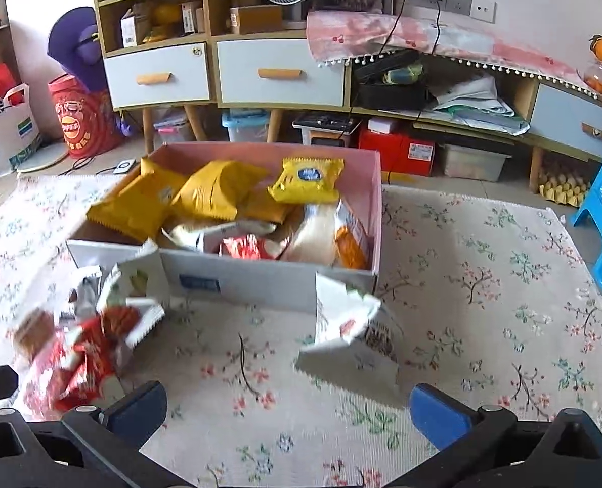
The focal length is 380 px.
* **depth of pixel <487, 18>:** 99 cm
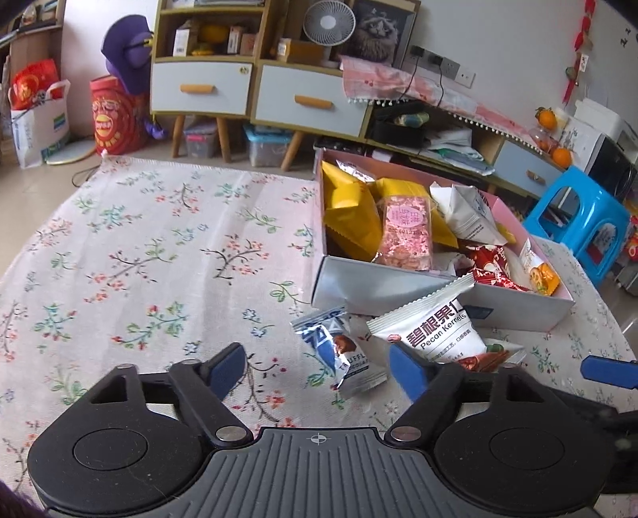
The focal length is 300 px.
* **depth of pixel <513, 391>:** 8 cm
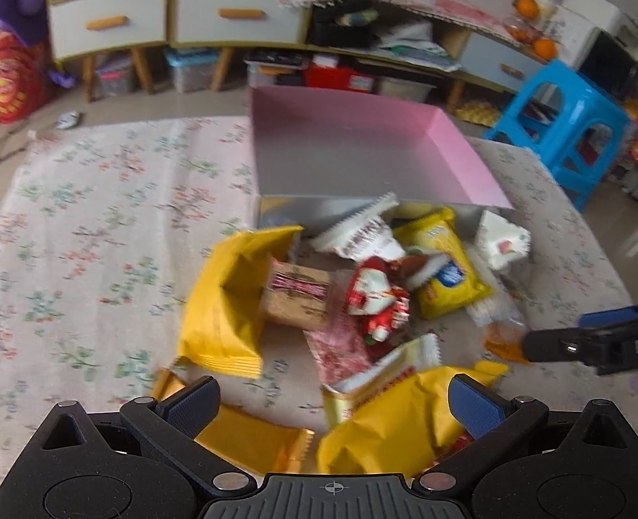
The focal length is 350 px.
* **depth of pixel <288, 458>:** 19 cm
